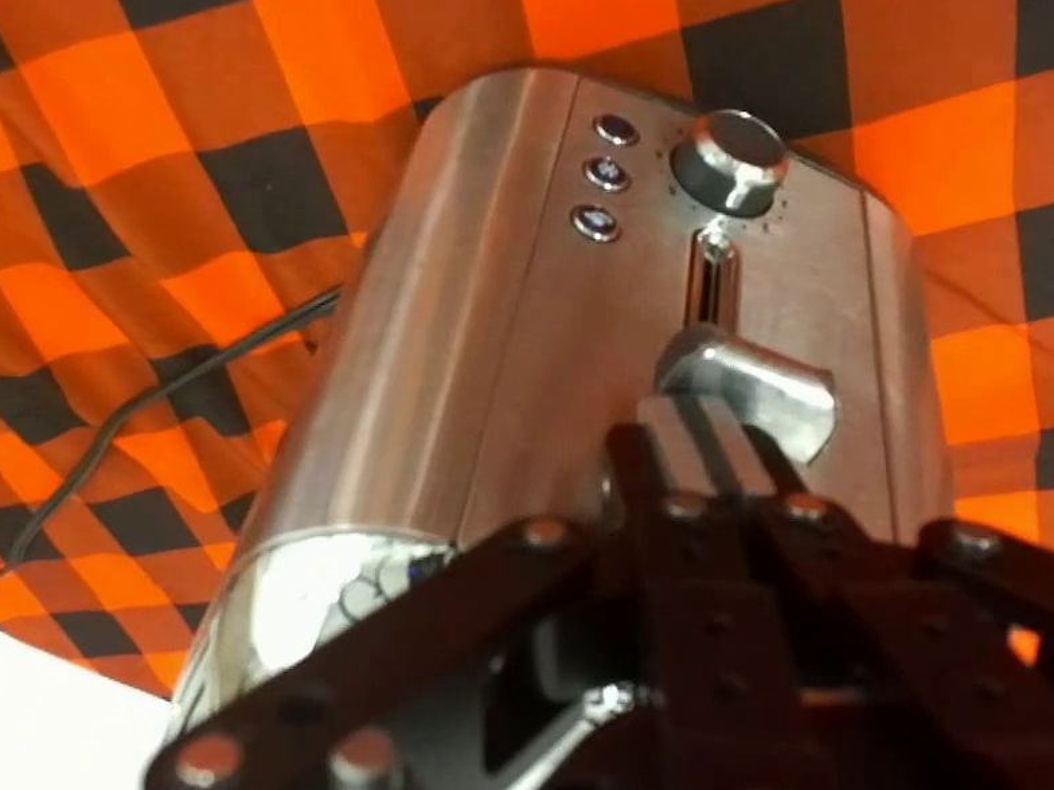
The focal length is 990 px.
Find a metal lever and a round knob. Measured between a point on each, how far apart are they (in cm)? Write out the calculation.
Metal lever: at (781, 392), depth: about 17.5 cm
Round knob: at (734, 159), depth: about 23.6 cm
Offset in the image plane: about 5.4 cm
Depth offset = 23.6 - 17.5 = 6.1 cm
Distance = sqrt(offset in the image plane^2 + depth offset^2) = sqrt(5.4^2 + 6.1^2) = 8.1 cm
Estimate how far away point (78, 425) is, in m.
0.43
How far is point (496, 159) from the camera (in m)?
0.23
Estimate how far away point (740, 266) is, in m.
0.23
